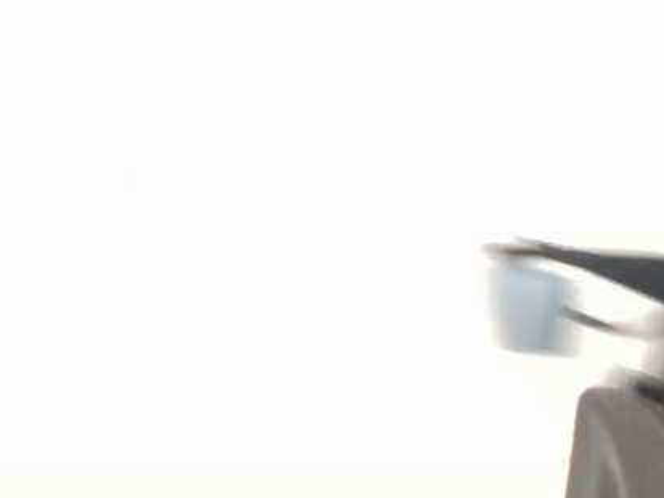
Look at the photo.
Which is further into the scene, the point at (508, 416) or the point at (8, 259)? Tell me briefly.
Answer: That's the point at (508, 416).
Along the viewing direction, how far away is the point at (29, 297)? Tell me briefly.
Answer: 66.2cm from the camera.
What depth would a depth sensor at the camera report for the point at (74, 399)? Tell me briefly.
Answer: Close to 69.2cm.
Let me check the distance from the point at (508, 416) to the point at (29, 297). Tell me briefly.
Answer: ~37.1cm
What is the distance between the camera and the point at (248, 481)? Tell me briefly.
Answer: Its depth is about 72.5cm.
Check: the point at (34, 363) nearer than 150cm to camera? True or false?
Answer: true
